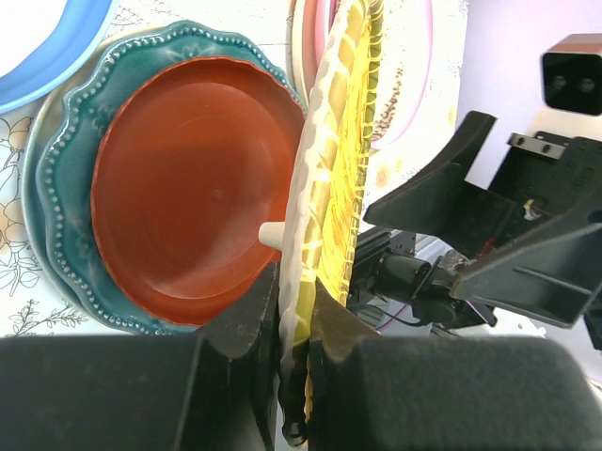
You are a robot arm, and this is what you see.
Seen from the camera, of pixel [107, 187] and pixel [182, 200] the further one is pixel [182, 200].
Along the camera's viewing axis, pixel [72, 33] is 166 mm out.
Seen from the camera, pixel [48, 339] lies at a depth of 34 mm.
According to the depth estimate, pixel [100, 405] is 30 mm from the camera.
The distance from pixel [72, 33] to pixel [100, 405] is 190 mm.
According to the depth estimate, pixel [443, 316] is 410 mm from the camera.
